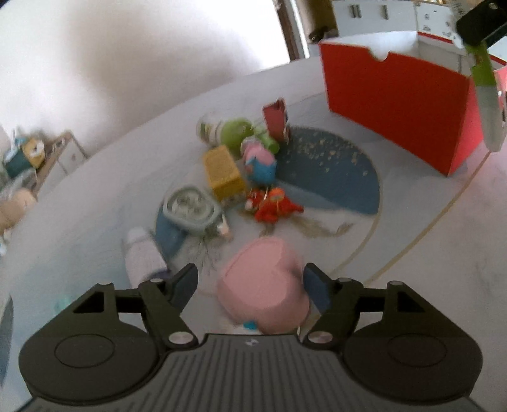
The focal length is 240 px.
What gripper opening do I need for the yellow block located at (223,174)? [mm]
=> around 33 mm
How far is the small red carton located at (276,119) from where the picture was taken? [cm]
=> around 26.4 cm
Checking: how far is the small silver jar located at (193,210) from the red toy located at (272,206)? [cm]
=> around 8.1 cm
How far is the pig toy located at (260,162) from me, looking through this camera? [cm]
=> around 22.3 cm
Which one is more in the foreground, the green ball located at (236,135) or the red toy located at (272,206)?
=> the red toy
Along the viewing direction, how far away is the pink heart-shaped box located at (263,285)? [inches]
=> around 5.1 in
